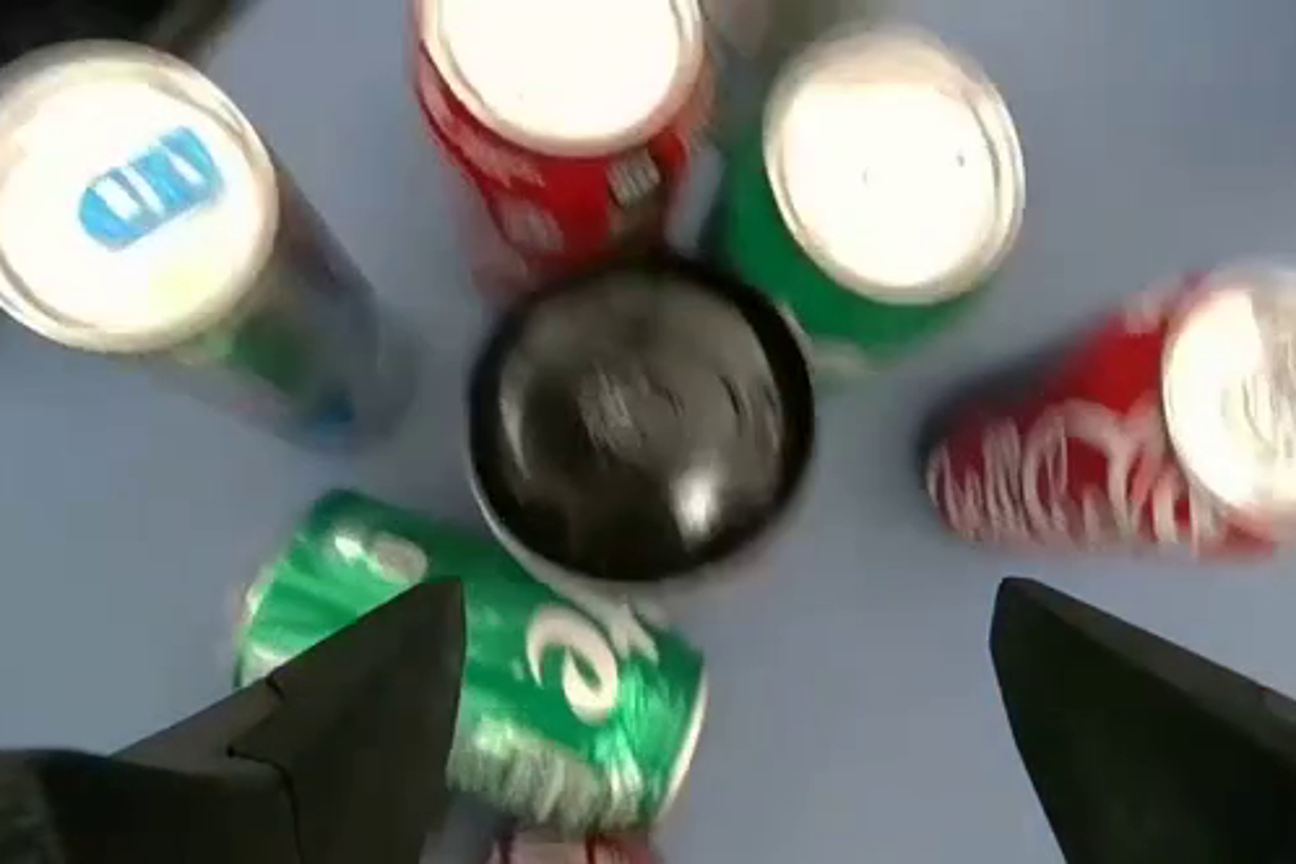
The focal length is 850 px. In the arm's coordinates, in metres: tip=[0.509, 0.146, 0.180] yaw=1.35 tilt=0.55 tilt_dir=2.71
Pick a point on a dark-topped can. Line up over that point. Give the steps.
Dark-topped can: pixel (641, 430)
Where the gripper would land: (639, 621)
Offset right in the image ≈ -0.011 m
Offset up in the image ≈ 0.026 m
Image right, in the arm's axes = (cos(yaw), sin(yaw)) = (cos(1.35), sin(1.35)) = (0.219, 0.976)
Image up, in the arm's axes = (-sin(yaw), cos(yaw)) = (-0.976, 0.219)
Move = offset right × image right + offset up × image up = -0.011 × (0.219, 0.976) + 0.026 × (-0.976, 0.219) = (-0.028, -0.005) m
Goal = tip + move = (0.509, 0.146) + (-0.028, -0.005) = (0.481, 0.141) m
Length of the move = √((-0.028)² + (-0.005)²) = 0.028 m
Lined up before the move (within 0.02 m)? 0.028 ≥ 0.02, so no
